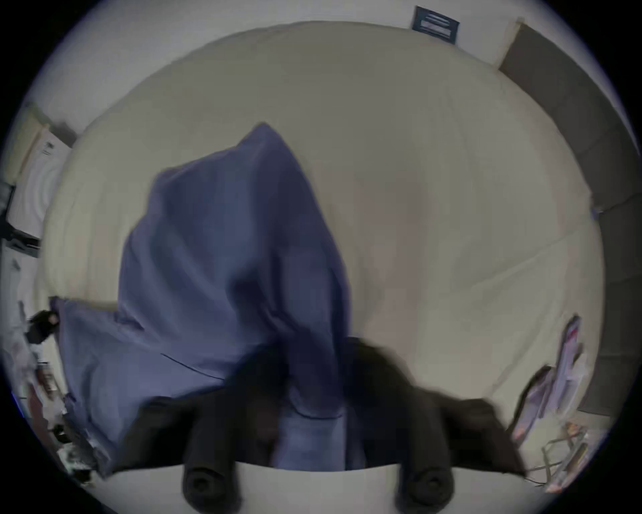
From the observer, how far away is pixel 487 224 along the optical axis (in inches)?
4.52

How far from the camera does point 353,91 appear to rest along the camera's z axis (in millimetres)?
132

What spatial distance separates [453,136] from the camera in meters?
0.126

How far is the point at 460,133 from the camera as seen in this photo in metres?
0.126

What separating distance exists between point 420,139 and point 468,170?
0.166 ft

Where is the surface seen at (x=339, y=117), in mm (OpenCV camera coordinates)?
(15, -116, 130)

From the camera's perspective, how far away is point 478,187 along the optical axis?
0.119m

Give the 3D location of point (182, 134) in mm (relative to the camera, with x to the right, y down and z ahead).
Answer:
(-144, -128, 135)

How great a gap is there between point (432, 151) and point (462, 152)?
0.036 m

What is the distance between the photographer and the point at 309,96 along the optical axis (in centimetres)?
13.3

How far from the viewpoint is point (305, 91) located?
134 mm

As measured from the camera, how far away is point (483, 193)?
0.118 m

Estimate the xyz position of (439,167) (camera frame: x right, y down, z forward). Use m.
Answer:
(0.095, -0.072, 0.123)

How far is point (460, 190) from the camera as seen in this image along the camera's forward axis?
0.120 m
